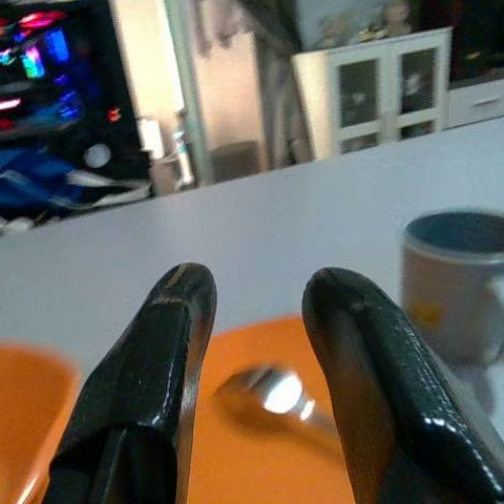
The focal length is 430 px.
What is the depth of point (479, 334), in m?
0.251
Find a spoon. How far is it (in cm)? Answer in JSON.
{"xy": [272, 389], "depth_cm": 24.4}
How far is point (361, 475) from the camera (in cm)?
7.0
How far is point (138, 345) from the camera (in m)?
0.067
